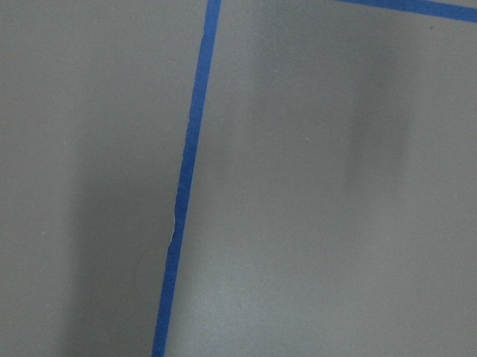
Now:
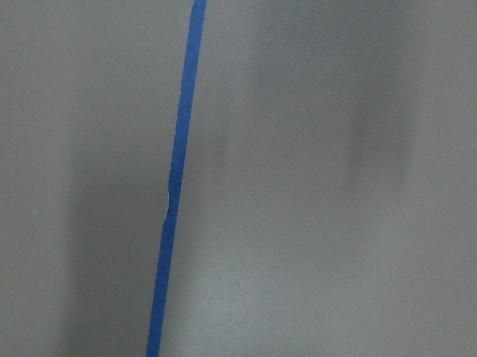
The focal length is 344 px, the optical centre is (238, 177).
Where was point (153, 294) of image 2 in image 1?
[156, 316]
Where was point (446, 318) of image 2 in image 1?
[444, 346]
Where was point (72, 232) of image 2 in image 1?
[79, 253]
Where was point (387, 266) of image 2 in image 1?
[387, 293]
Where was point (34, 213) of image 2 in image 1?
[43, 233]
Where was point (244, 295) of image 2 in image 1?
[246, 319]
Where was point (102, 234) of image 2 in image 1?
[108, 256]
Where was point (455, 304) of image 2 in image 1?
[453, 332]
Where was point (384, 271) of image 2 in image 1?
[383, 298]
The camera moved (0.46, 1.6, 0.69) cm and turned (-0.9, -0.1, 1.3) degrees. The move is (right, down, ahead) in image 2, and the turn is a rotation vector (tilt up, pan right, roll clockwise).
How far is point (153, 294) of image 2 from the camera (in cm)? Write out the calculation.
Same point in image 1: (156, 316)
Lens distortion: small
With the camera's turn undone = (156, 316) rotated by (0.9, 0.1, -1.3) degrees = (160, 311)
Disparity in y = 311 - 294 = 17 px
Pixels from centre = 311 - 177 = 134 px
Depth = (focal length · move down - pixels from centre · move ahead) / disparity = (344 · 1.6 - 134 · 0.69) / 17 = (550.4 - 92.46) / 17 = 457.94 / 17 = 26.9 cm
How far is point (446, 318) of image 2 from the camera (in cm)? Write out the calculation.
Same point in image 1: (444, 346)
Lens distortion: small
With the camera's turn undone = (444, 346) rotated by (0.9, 0.1, -1.3) degrees = (447, 335)
Disparity in y = 335 - 318 = 17 px
Pixels from centre = 335 - 177 = 158 px
Depth = (focal length · move down - pixels from centre · move ahead) / disparity = (344 · 1.6 - 158 · 0.69) / 17 = (550.4 - 109.02) / 17 = 441.38 / 17 = 26.0 cm
